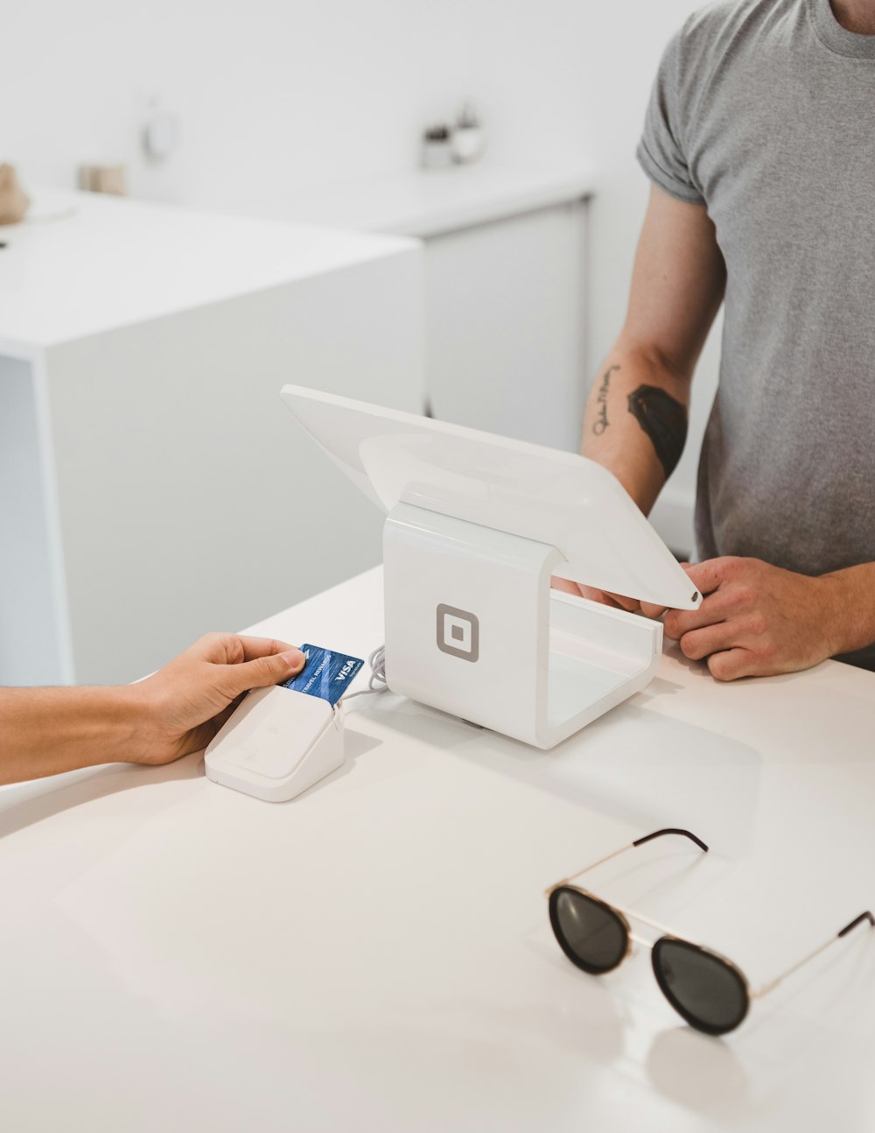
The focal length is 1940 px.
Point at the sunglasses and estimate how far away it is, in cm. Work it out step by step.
Position in the image: (669, 954)
Endpoints: (544, 895), (766, 993)
Apparent span = √((766 − 544)² + (993 − 895)²) = 243 px
Actual span ≈ 13.1 cm
Depth = focal length × actual span / apparent span = 1940 × 13.1 / 243 = 104.6 cm
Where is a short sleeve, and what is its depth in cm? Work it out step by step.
Position in the image: (667, 131)
Endpoints: (671, 195), (674, 37)
Apparent span = √((674 − 671)² + (195 − 37)²) = 158 px
Actual span ≈ 13.5 cm
Depth = focal length × actual span / apparent span = 1940 × 13.5 / 158 = 165.8 cm
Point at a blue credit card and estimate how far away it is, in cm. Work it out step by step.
Position in the image: (325, 673)
Endpoints: (283, 682), (363, 663)
Apparent span = √((363 − 283)² + (682 − 663)²) = 82 px
Actual span ≈ 5.6 cm
Depth = focal length × actual span / apparent span = 1940 × 5.6 / 82 = 132.5 cm
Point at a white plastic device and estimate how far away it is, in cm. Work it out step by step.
Position in the image: (500, 569)
Endpoints: (292, 385), (628, 694)
Apparent span = √((628 − 292)² + (694 − 385)²) = 456 px
Actual span ≈ 29.9 cm
Depth = focal length × actual span / apparent span = 1940 × 29.9 / 456 = 127.2 cm
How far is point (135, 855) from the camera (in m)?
1.196
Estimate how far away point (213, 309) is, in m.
1.909
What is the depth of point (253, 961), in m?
1.108
